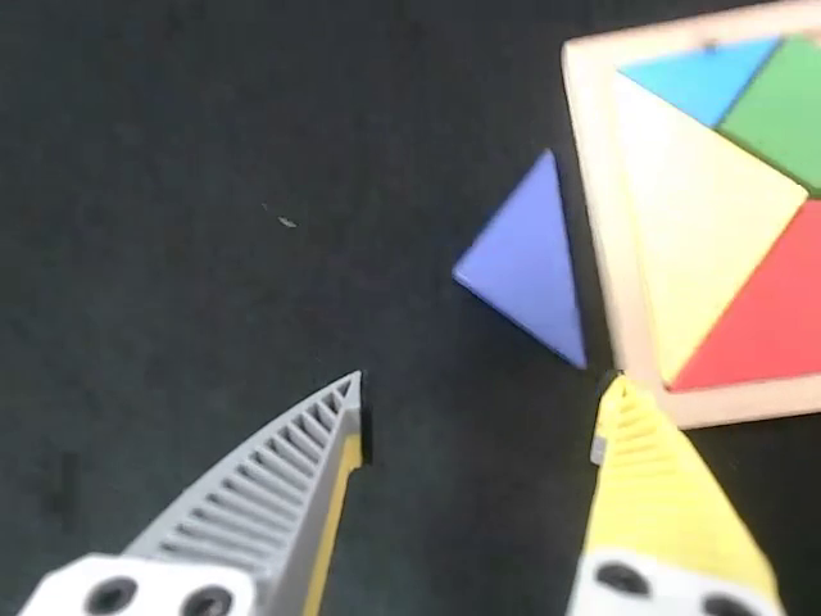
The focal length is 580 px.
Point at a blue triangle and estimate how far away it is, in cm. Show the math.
Pixel: (517, 268)
Opposite edges: (454, 276), (569, 259)
Apparent size = sqrt((569 - 454)**2 + (276 - 259)**2) = 116 px
True size ~ 3.4 cm
Depth = focal length * true size / apparent size = 580 * 3.4 / 116 = 17.0 cm
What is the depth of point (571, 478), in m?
0.169
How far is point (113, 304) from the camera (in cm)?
18.9
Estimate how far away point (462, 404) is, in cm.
17.4
